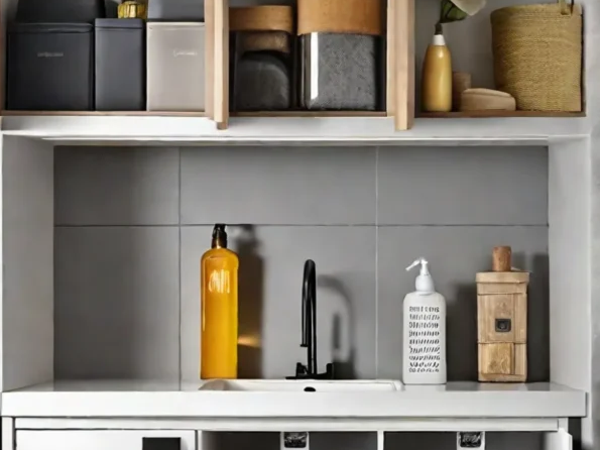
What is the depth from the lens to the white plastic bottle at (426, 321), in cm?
267.4
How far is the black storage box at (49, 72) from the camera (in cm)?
247.5
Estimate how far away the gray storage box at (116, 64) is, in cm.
247.1
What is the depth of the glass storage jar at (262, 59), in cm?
250.8
